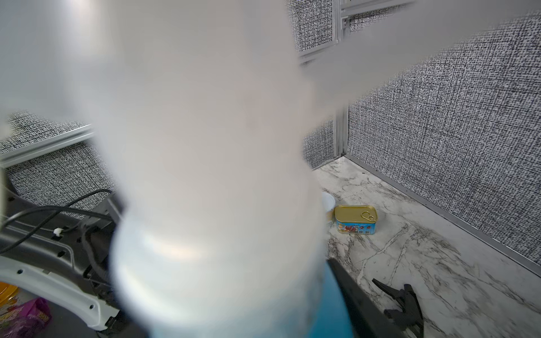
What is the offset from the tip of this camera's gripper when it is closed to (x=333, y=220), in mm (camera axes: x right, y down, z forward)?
(203, 101, 452)

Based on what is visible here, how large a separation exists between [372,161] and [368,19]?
424mm

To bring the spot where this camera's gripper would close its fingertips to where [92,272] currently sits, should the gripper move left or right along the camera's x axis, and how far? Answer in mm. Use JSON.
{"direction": "left", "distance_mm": 196}

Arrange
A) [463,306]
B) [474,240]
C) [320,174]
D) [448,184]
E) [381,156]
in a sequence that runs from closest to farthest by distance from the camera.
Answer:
[463,306] < [474,240] < [448,184] < [381,156] < [320,174]

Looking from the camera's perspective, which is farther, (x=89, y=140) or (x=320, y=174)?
(x=320, y=174)

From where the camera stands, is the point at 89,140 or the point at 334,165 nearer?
the point at 89,140

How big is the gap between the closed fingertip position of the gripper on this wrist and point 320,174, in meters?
0.697

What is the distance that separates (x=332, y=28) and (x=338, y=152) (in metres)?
0.432

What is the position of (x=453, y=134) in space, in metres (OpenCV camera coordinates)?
(0.453, -0.066, 0.449)

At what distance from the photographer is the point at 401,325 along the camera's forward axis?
0.342 m

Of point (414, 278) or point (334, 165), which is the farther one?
point (334, 165)

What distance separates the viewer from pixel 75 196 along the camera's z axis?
1.789 feet

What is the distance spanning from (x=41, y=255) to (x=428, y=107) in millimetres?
758

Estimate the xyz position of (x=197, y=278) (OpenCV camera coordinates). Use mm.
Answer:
(-21, 33, 59)

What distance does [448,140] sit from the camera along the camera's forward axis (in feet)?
1.521

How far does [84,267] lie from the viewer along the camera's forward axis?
211mm

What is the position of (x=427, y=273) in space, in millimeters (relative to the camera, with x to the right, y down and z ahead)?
(357, 222, 410)

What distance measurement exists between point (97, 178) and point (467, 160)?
3.167 ft

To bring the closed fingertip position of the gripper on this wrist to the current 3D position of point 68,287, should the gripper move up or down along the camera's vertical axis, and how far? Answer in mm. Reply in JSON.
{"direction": "down", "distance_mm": 131}

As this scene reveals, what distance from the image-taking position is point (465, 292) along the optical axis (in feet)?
1.218

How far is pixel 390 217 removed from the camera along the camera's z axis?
535 mm

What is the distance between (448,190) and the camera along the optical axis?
0.500 metres

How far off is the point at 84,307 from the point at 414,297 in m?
0.599

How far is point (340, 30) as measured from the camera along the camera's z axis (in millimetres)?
607

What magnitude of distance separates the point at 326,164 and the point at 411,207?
340 mm

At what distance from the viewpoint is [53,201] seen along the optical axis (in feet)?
1.742

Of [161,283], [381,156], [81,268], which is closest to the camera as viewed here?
[161,283]
